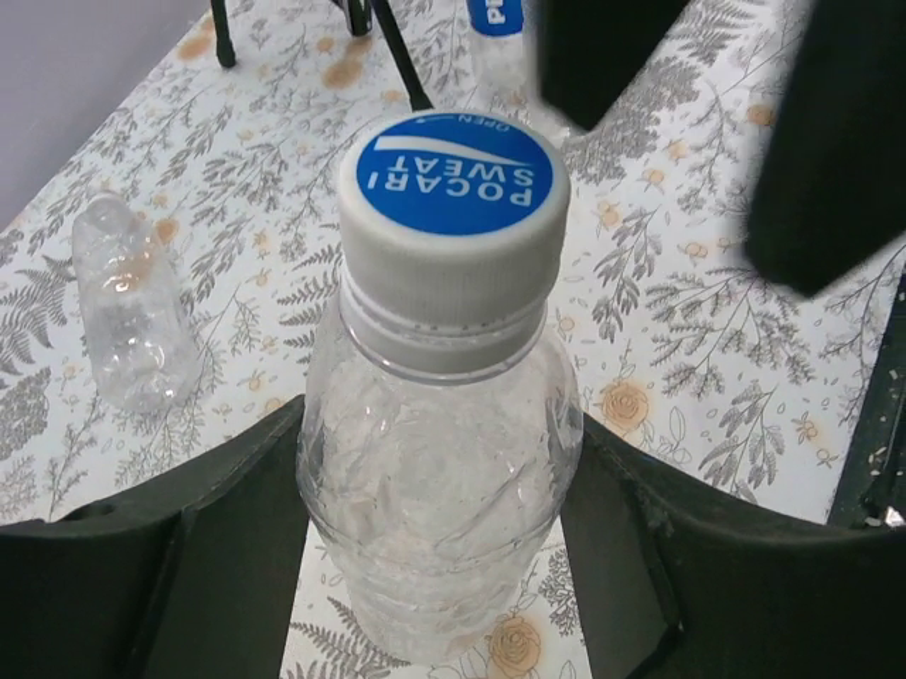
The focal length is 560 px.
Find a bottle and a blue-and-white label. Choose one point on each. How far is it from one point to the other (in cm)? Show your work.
Bottle: at (143, 352), depth: about 42.6 cm
Blue-and-white label: at (442, 173), depth: about 6.8 cm
Offset across the image: about 23.2 cm
Depth offset = 42.6 - 6.8 = 35.8 cm
Distance = sqrt(offset across the image^2 + depth offset^2) = sqrt(23.2^2 + 35.8^2) = 42.7 cm
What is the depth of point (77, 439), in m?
0.406
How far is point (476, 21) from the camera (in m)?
0.400
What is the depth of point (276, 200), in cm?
46.9
